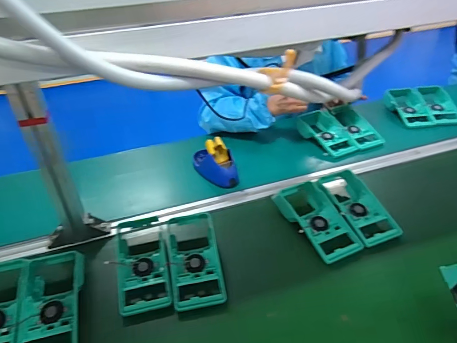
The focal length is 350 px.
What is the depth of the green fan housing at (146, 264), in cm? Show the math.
Endpoints: (136, 220), (145, 312)
True span ≈ 16.1 cm
Apparent span = √((145 − 136)² + (312 − 220)²) = 92 px
Depth = focal length × true span ÷ apparent span = 350 × 16.1 ÷ 92 = 61.3 cm
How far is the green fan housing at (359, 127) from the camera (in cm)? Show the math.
Endpoints: (339, 105), (373, 148)
True span ≈ 14.9 cm
Apparent span = √((373 − 339)² + (148 − 105)²) = 55 px
Depth = focal length × true span ÷ apparent span = 350 × 14.9 ÷ 55 = 94.8 cm
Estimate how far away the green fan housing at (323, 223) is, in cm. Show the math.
Endpoints: (289, 187), (347, 257)
True span ≈ 17.4 cm
Apparent span = √((347 − 289)² + (257 − 187)²) = 91 px
Depth = focal length × true span ÷ apparent span = 350 × 17.4 ÷ 91 = 66.9 cm
